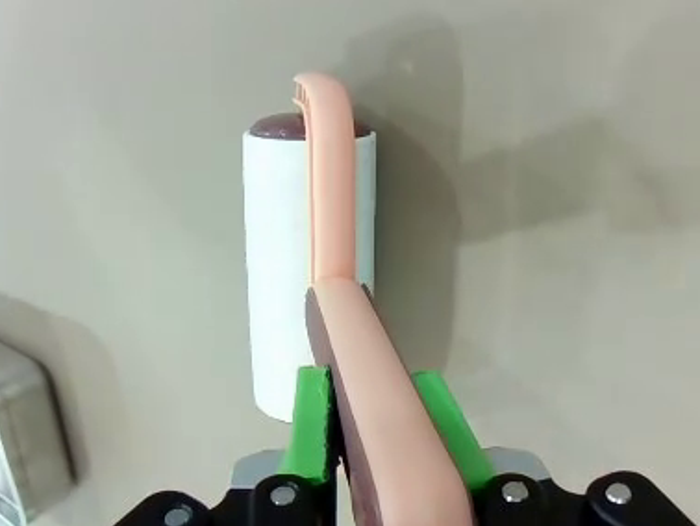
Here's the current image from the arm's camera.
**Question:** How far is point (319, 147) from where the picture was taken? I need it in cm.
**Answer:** 17.8

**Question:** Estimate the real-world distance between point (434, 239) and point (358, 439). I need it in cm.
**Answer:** 12.3

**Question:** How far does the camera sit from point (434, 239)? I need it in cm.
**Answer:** 23.8

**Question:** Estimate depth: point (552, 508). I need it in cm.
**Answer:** 10.6

